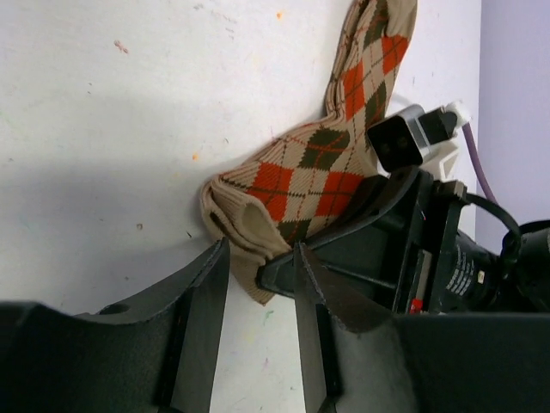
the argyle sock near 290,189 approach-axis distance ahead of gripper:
6.0 centimetres.
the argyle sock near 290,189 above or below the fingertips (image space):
Above.
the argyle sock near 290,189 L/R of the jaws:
Right.
